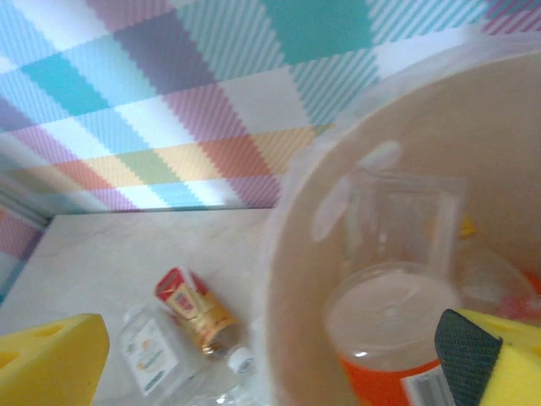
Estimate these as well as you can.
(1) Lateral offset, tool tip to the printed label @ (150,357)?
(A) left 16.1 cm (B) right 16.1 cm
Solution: (A) left 16.1 cm
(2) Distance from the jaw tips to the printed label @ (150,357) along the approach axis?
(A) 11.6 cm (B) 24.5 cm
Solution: (B) 24.5 cm
